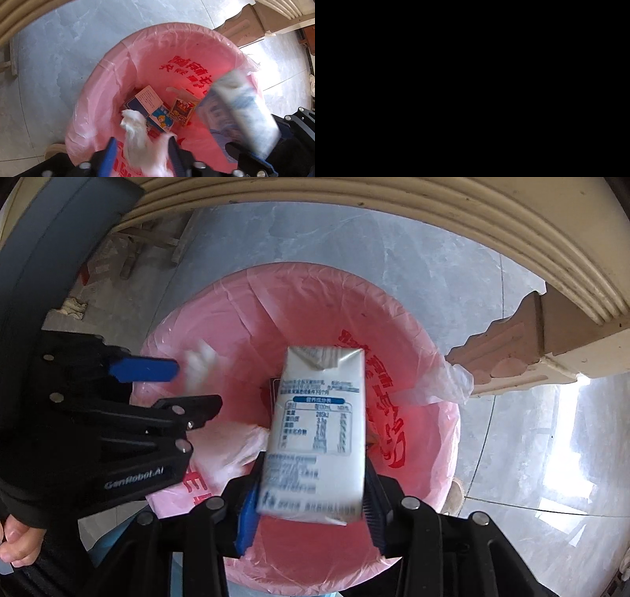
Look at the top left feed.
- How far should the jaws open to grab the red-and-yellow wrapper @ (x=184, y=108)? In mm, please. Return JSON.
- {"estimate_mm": 54}
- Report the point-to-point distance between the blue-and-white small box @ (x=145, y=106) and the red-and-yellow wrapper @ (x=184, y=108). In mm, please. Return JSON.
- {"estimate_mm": 96}
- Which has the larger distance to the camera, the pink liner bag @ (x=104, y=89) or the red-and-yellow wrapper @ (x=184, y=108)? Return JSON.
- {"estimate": "red-and-yellow wrapper"}
